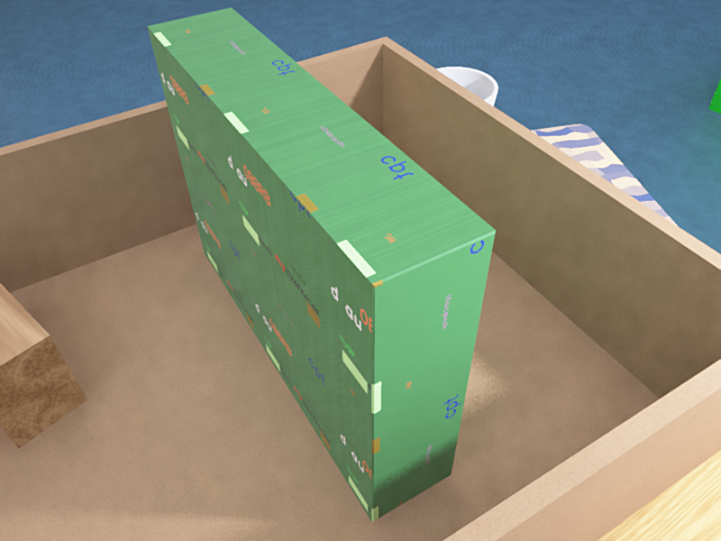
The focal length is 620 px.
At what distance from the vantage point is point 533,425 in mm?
401

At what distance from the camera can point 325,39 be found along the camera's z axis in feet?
8.151

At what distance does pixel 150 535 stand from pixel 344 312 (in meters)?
0.201

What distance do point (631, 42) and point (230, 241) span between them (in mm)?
2428

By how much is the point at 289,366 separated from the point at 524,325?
18.1cm

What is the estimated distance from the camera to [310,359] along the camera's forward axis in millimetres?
343

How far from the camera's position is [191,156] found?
424mm

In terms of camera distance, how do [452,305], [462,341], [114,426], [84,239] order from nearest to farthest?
[452,305], [462,341], [114,426], [84,239]

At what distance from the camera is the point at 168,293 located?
496mm

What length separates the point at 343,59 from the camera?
0.535 metres

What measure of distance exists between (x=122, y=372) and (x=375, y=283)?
0.287 metres

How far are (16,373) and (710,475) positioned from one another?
0.426 meters

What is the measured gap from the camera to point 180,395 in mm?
426

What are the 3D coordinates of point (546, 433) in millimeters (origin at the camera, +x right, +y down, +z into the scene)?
(120, 105, 397)

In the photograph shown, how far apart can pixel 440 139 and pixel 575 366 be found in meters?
0.217

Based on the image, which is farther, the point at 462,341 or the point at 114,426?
the point at 114,426

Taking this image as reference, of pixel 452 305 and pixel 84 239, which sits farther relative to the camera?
pixel 84 239

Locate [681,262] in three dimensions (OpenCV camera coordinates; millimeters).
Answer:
(185, -4, 355)

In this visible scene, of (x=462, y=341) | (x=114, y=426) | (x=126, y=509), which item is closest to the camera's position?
(x=462, y=341)

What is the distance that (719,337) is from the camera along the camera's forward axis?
352 mm

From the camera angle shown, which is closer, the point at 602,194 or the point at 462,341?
the point at 462,341

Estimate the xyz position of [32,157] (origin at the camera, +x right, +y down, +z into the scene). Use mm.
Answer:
(-237, -82, 447)

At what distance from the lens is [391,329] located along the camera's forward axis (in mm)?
247
